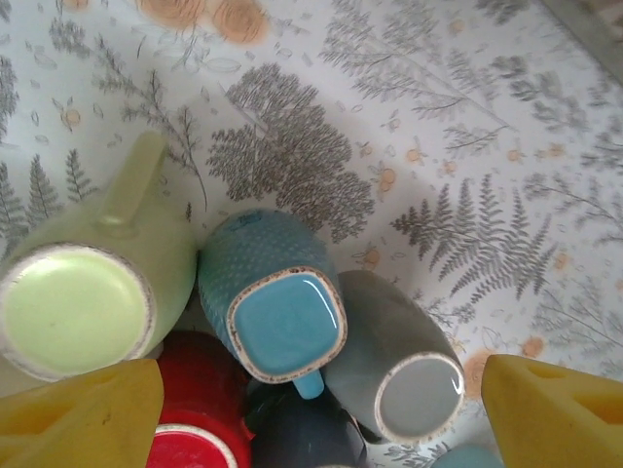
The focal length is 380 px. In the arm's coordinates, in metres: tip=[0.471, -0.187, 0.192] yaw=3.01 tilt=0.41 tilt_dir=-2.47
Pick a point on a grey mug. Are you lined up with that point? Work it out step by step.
Grey mug: at (414, 385)
Spot straight below the gripper: (272, 291)
Offset right in the image ≈ 0.070 m
Offset up in the image ≈ -0.056 m
Image right, in the arm's axes = (cos(yaw), sin(yaw)) = (cos(3.01), sin(3.01)) = (-0.991, 0.131)
Image up, in the arm's axes = (-sin(yaw), cos(yaw)) = (-0.131, -0.991)
Move = offset right × image right + offset up × image up = 0.070 × (-0.991, 0.131) + (-0.056) × (-0.131, -0.991) = (-0.062, 0.065) m
New position = tip + move = (0.471, -0.187) + (-0.062, 0.065) = (0.409, -0.122) m
Length of the move = √((-0.062)² + 0.065²) = 0.090 m
Lined up (within 0.02 m)? 0.090 ≥ 0.02, so no
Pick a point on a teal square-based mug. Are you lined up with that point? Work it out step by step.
Teal square-based mug: at (287, 323)
Spot straight below the gripper: (272, 291)
Offset right in the image ≈ 0.006 m
Offset up in the image ≈ -0.014 m
Image right, in the arm's axes = (cos(yaw), sin(yaw)) = (cos(3.01), sin(3.01)) = (-0.991, 0.131)
Image up, in the arm's axes = (-sin(yaw), cos(yaw)) = (-0.131, -0.991)
Move = offset right × image right + offset up × image up = 0.006 × (-0.991, 0.131) + (-0.014) × (-0.131, -0.991) = (-0.004, 0.015) m
New position = tip + move = (0.471, -0.187) + (-0.004, 0.015) = (0.467, -0.172) m
Length of the move = √((-0.004)² + 0.015²) = 0.016 m
Lined up (within 0.02 m)? 0.016 < 0.02, so yes
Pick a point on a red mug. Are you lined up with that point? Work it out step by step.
Red mug: at (190, 429)
Spot straight below the gripper: (272, 291)
Offset right in the image ≈ -0.039 m
Offset up in the image ≈ -0.071 m
Image right, in the arm's axes = (cos(yaw), sin(yaw)) = (cos(3.01), sin(3.01)) = (-0.991, 0.131)
Image up, in the arm's axes = (-sin(yaw), cos(yaw)) = (-0.131, -0.991)
Move = offset right × image right + offset up × image up = -0.039 × (-0.991, 0.131) + (-0.071) × (-0.131, -0.991) = (0.048, 0.065) m
New position = tip + move = (0.471, -0.187) + (0.048, 0.065) = (0.519, -0.122) m
Length of the move = √(0.048² + 0.065²) = 0.081 m
Lined up (within 0.02 m)? 0.081 ≥ 0.02, so no
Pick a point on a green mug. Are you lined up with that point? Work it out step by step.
Green mug: at (79, 303)
Spot straight below the gripper: (272, 291)
Offset right in the image ≈ -0.074 m
Offset up in the image ≈ 0.002 m
Image right, in the arm's axes = (cos(yaw), sin(yaw)) = (cos(3.01), sin(3.01)) = (-0.991, 0.131)
Image up, in the arm's axes = (-sin(yaw), cos(yaw)) = (-0.131, -0.991)
Move = offset right × image right + offset up × image up = -0.074 × (-0.991, 0.131) + 0.002 × (-0.131, -0.991) = (0.073, -0.012) m
New position = tip + move = (0.471, -0.187) + (0.073, -0.012) = (0.544, -0.199) m
Length of the move = √(0.073² + (-0.012)²) = 0.074 m
Lined up (within 0.02 m)? 0.074 ≥ 0.02, so no
